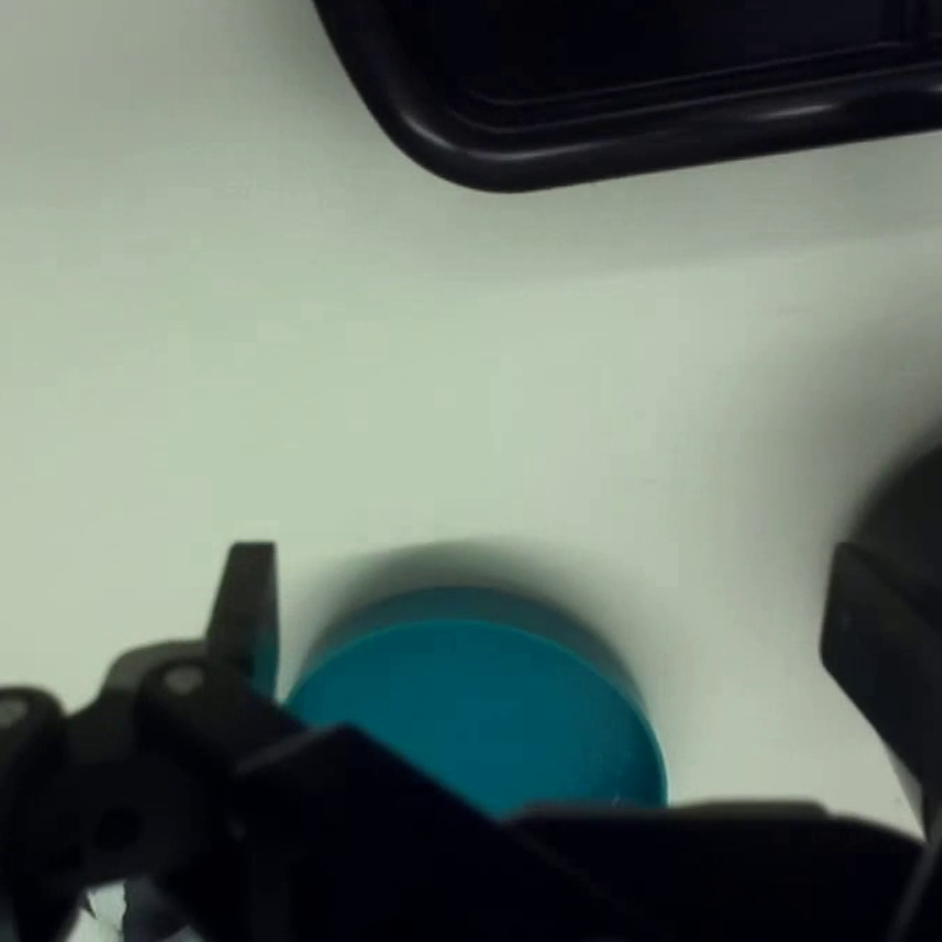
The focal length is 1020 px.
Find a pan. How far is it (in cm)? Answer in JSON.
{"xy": [476, 705], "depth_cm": 31.0}
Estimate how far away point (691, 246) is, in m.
0.25
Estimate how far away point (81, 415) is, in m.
0.30
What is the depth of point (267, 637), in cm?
13.9
